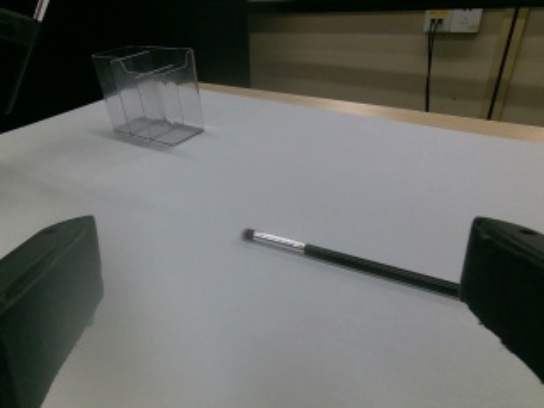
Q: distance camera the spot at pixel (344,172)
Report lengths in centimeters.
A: ~35.7 cm
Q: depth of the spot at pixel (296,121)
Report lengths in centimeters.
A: ~47.7 cm
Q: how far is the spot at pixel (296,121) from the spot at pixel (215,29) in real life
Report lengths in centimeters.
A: ~99.6 cm
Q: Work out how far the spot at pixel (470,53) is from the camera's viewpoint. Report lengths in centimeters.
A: ~131.9 cm
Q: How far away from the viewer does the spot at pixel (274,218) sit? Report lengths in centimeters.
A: ~30.0 cm
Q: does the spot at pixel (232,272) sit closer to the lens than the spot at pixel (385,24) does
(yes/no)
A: yes
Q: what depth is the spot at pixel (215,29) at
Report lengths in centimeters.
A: ~129.7 cm
